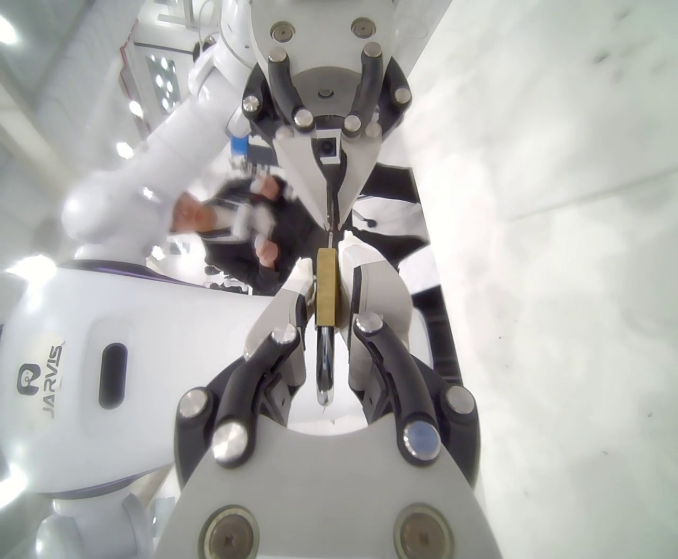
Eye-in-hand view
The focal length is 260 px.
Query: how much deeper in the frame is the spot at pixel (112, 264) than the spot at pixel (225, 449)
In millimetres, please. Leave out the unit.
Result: 280
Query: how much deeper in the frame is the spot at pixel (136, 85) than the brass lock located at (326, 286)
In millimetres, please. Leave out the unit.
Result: 3731
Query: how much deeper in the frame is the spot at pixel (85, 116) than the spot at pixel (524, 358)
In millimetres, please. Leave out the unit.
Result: 2975
